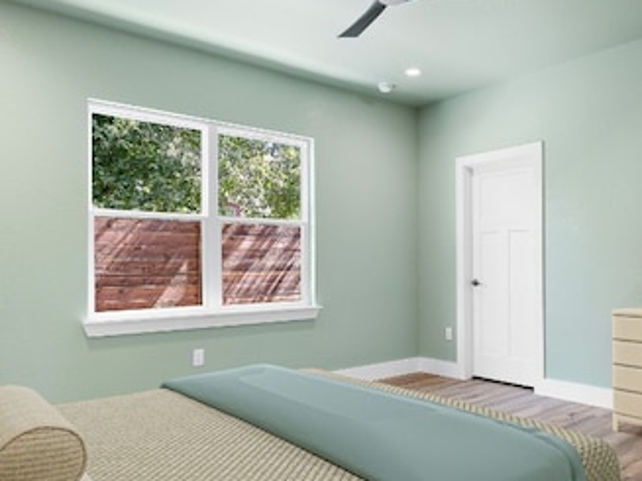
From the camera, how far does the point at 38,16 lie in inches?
148

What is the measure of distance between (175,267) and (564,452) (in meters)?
3.36

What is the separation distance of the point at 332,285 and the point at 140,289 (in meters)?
1.58

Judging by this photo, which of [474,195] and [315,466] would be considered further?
[474,195]

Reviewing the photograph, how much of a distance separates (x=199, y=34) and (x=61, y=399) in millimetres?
2537

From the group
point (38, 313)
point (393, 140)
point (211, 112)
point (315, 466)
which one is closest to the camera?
point (315, 466)

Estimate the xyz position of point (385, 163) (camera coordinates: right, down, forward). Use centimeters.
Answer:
(64, -72, 534)

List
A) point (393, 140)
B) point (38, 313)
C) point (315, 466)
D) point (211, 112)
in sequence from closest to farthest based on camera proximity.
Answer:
point (315, 466)
point (38, 313)
point (211, 112)
point (393, 140)

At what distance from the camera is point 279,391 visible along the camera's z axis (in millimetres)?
2055

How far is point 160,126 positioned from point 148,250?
2.93 ft

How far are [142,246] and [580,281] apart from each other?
128 inches

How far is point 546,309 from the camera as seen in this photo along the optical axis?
432cm

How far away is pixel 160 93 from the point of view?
13.6 ft

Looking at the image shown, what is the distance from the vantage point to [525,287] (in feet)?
15.3

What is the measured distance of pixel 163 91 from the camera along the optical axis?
164 inches

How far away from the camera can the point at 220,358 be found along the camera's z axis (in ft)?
14.1

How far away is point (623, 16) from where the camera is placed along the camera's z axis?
3428 millimetres

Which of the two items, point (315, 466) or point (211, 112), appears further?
point (211, 112)

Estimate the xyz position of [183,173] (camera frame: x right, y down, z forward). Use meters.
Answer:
(-0.98, -0.48, 4.35)

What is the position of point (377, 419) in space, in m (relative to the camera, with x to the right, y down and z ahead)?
(0.18, 0.55, 1.68)

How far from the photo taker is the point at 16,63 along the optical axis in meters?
3.69

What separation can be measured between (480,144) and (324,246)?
1.65m
